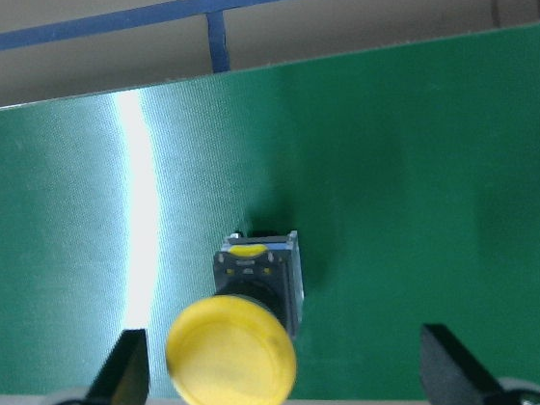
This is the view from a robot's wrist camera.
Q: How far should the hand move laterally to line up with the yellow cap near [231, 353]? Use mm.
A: left by 17 mm
